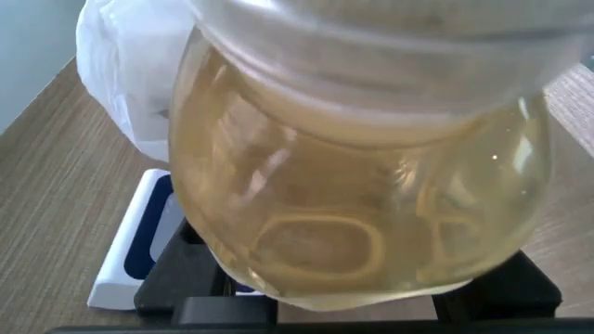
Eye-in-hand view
Not the pixel distance, the real one: how far is the surface at (x=109, y=167) from the surface at (x=26, y=292)? Measure in mm. Reply in plain English.
Answer: The surface at (x=109, y=167) and the surface at (x=26, y=292) sit about 115 millimetres from each other.
Does the camera see the surface at (x=149, y=229) at a greater distance than the surface at (x=80, y=162)?
Answer: no
From the camera, how far is the surface at (x=26, y=292)? Measure in mm. Reply in plain English.
Answer: In camera coordinates, the surface at (x=26, y=292) has a depth of 196 millimetres.
how about the surface at (x=38, y=307), is it farther than 140 millimetres from the camera
Answer: yes
Give me the range from the camera to the surface at (x=99, y=319). Measure in mm. Reply in plain English.
Answer: The surface at (x=99, y=319) sits 206 millimetres from the camera.
The surface at (x=41, y=256) or the surface at (x=109, y=167): which one is farther away from the camera? Reply in plain English.
Answer: Of the pair the surface at (x=41, y=256) and the surface at (x=109, y=167), the one farther out is the surface at (x=109, y=167).
how far between the surface at (x=99, y=319) and the surface at (x=80, y=162)
Measure in mm. Reply in plain English.
Answer: The segment joining the surface at (x=99, y=319) and the surface at (x=80, y=162) has a length of 136 millimetres.
